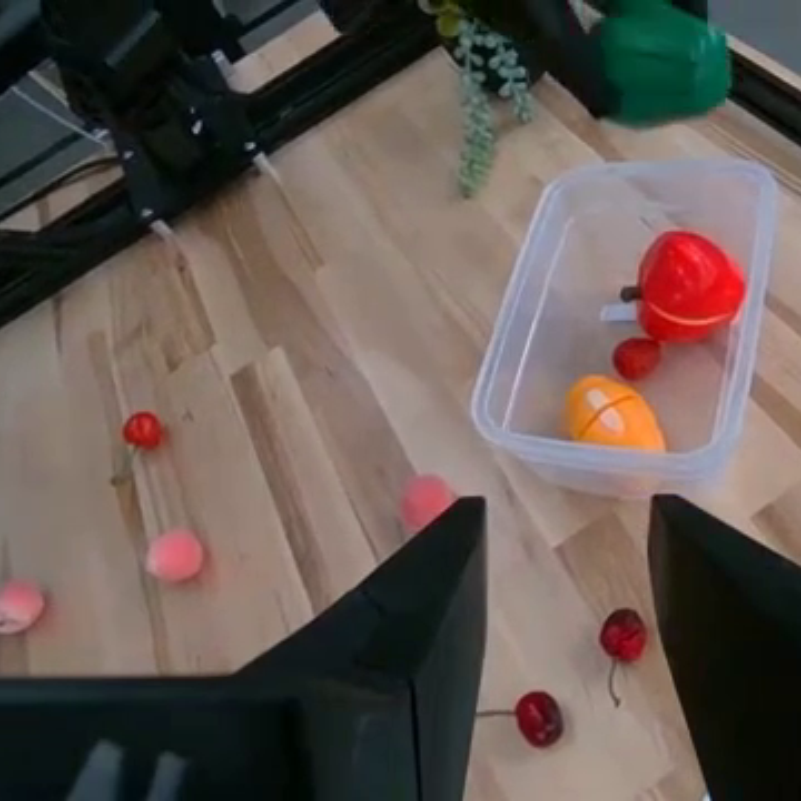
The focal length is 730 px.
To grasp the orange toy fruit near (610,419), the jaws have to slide right.
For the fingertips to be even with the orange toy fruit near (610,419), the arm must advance 24.3 cm.
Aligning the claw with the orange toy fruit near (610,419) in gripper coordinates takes 4.0 cm to the right and 8.0 cm down.
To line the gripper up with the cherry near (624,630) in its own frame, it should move 4.3 cm to the right and 16.1 cm down.
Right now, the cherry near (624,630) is 24.6 cm from the gripper tips.
